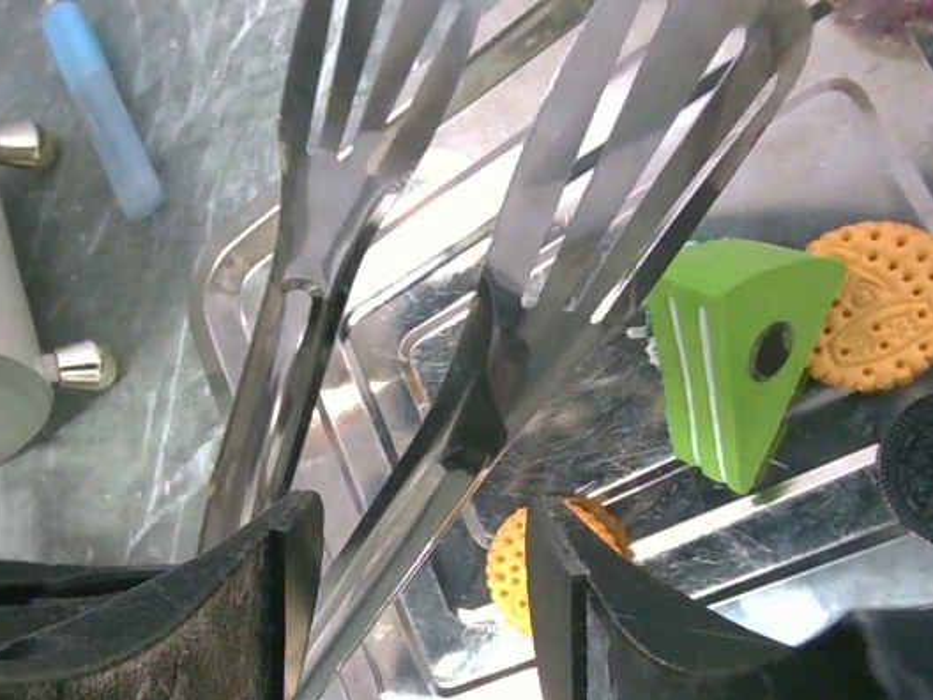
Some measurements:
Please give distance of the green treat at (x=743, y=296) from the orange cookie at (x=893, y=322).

That's roughly 53 millimetres.

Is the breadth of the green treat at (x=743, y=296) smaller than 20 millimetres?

no

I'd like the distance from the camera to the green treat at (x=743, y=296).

It's about 194 millimetres away.

